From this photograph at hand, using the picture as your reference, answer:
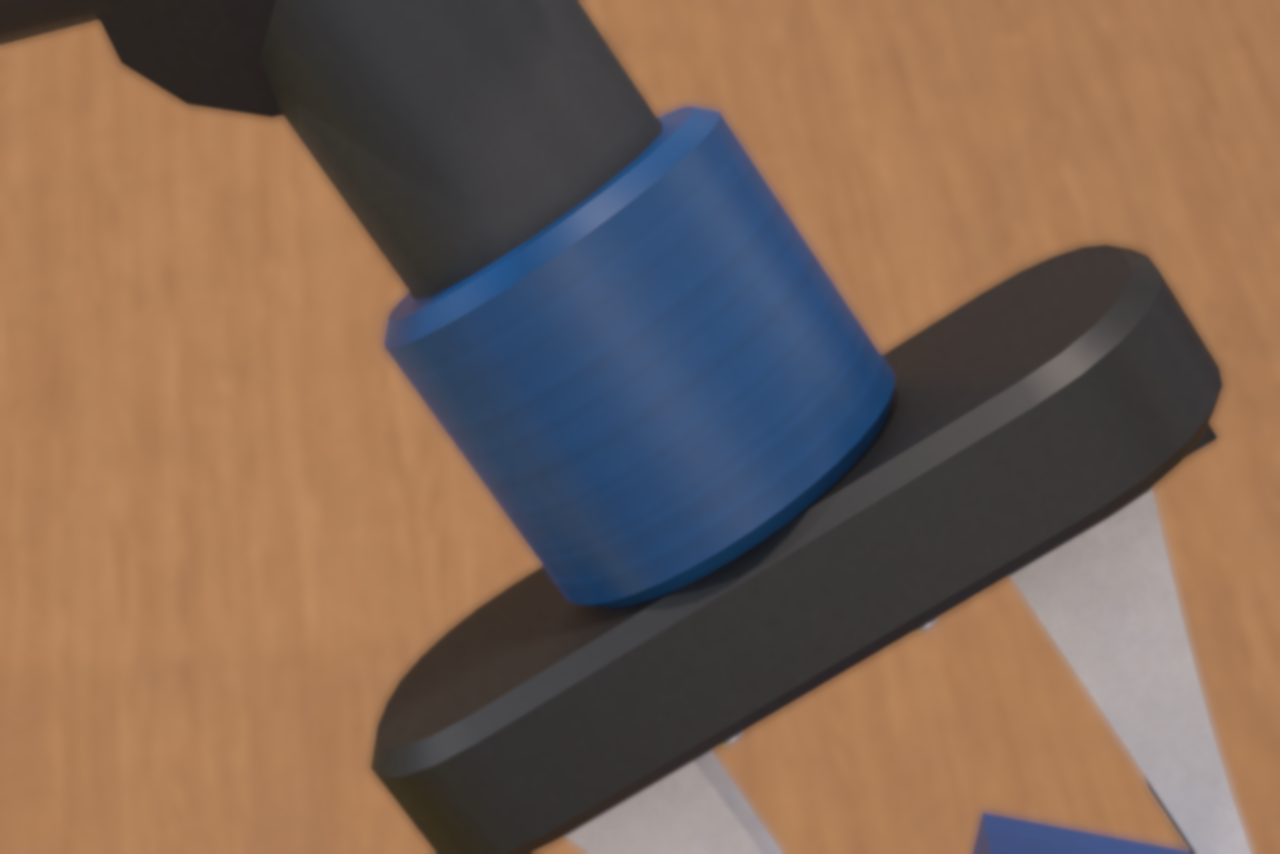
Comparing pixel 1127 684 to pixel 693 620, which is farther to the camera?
pixel 1127 684

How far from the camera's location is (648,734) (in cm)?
30.6

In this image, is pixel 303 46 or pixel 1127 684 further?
pixel 1127 684

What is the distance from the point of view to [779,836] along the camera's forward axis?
1438mm

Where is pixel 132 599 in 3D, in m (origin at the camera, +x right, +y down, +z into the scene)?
(-0.361, 0.123, 1.484)

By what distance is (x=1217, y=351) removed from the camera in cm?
172.1

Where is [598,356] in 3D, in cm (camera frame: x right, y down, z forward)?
(-0.6, -1.0, 28.8)

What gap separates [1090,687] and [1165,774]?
20 millimetres

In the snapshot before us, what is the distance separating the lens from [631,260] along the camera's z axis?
0.286 meters

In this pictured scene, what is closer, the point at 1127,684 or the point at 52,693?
the point at 1127,684

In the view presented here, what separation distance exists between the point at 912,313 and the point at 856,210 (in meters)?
0.113

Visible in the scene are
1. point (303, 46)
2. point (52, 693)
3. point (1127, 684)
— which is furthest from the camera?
point (52, 693)

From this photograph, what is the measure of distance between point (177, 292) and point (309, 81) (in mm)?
1384

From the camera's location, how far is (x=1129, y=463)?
0.290 meters

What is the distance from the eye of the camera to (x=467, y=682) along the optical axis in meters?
0.325

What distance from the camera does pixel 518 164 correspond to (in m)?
0.290

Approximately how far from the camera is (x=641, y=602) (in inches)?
12.09

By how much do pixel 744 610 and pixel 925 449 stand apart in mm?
35

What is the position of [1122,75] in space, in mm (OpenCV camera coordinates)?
(436, -318, 1887)

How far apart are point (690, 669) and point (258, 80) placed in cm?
10.5

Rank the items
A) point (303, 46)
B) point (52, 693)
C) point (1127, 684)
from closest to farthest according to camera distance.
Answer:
point (303, 46) → point (1127, 684) → point (52, 693)

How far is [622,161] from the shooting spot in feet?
0.969

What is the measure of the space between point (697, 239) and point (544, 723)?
0.075m
